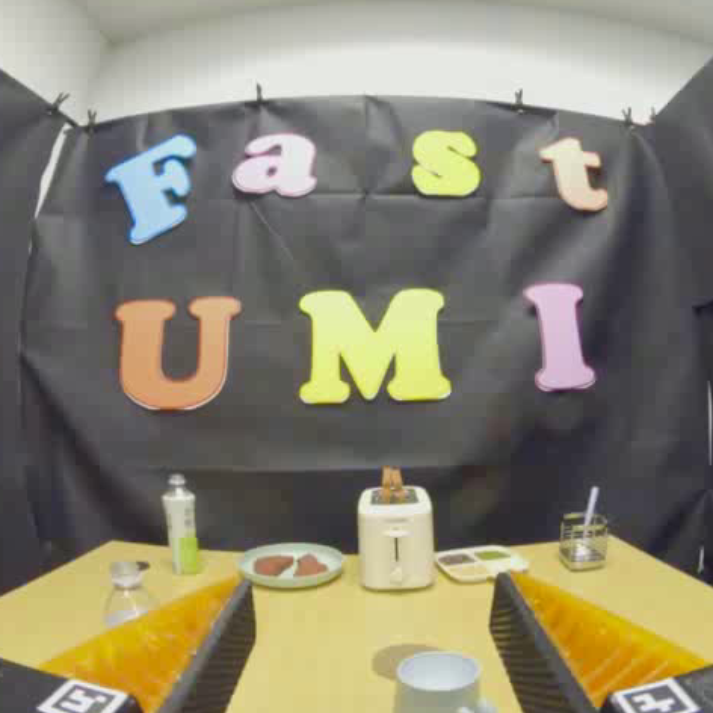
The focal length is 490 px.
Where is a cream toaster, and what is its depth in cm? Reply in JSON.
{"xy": [396, 538], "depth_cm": 75.3}
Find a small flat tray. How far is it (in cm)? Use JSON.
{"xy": [481, 564], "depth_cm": 82.9}
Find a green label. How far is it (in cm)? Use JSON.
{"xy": [180, 523], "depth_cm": 80.2}
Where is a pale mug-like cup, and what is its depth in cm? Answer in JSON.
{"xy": [437, 701], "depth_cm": 32.0}
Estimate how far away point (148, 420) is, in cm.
103.6
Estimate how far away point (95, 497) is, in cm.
99.9
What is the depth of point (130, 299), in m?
1.065
